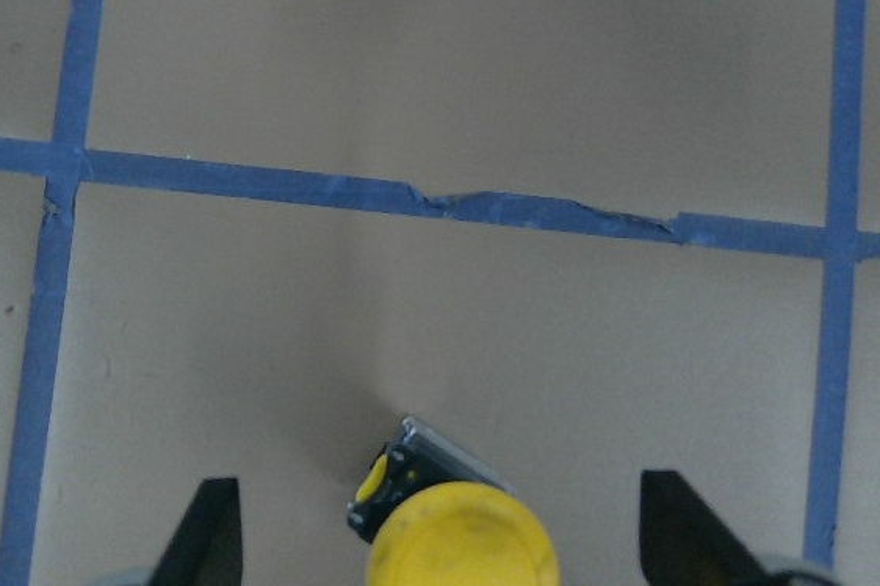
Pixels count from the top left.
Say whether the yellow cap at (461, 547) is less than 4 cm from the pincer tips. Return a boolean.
True

